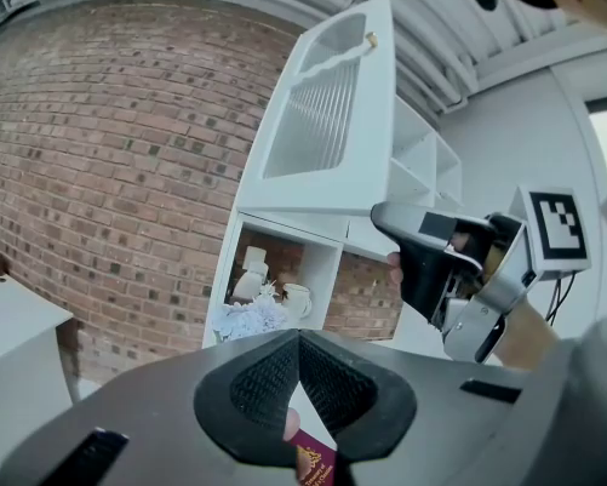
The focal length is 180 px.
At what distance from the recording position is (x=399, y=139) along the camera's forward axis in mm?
794

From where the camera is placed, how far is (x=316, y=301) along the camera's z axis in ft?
1.663

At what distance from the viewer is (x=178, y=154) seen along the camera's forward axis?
0.560 m

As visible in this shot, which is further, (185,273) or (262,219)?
(185,273)

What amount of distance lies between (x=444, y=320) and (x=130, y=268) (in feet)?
2.773

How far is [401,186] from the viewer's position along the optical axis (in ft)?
2.291

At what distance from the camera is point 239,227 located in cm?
38.1

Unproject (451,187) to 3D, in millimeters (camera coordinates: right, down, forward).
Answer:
(801, -299, 822)

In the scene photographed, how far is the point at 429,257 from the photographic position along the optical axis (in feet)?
0.532

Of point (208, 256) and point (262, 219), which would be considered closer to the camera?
point (262, 219)

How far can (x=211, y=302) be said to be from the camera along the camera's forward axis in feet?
1.188

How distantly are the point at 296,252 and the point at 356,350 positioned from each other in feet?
2.225

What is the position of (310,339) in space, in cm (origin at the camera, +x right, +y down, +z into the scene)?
(0.4, 5.4, 9.5)

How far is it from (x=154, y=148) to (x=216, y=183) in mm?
288

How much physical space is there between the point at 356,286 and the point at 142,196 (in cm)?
100.9

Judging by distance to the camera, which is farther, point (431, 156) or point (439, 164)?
point (439, 164)

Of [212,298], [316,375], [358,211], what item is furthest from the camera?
[212,298]

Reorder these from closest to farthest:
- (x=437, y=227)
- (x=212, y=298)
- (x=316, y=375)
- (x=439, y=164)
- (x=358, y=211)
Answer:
1. (x=316, y=375)
2. (x=437, y=227)
3. (x=358, y=211)
4. (x=212, y=298)
5. (x=439, y=164)

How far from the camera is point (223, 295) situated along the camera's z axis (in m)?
0.372

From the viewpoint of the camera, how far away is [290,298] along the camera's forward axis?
46.8cm

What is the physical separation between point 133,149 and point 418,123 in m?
1.182

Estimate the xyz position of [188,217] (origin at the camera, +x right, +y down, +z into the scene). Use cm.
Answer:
(-41.7, -9.3, 59.0)

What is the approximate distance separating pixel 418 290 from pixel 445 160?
3.384 feet
